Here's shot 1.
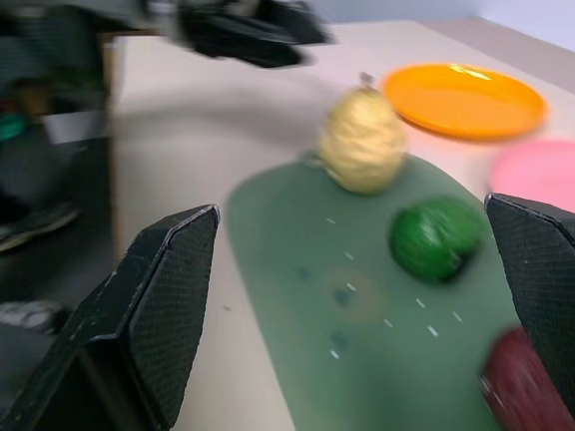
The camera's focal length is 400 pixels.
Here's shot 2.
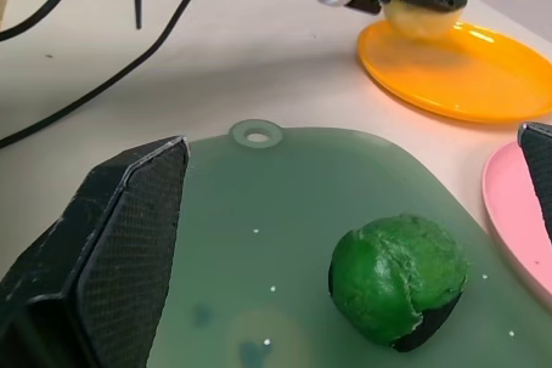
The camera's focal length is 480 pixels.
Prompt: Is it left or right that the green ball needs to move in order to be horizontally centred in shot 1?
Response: left

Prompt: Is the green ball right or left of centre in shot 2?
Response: right

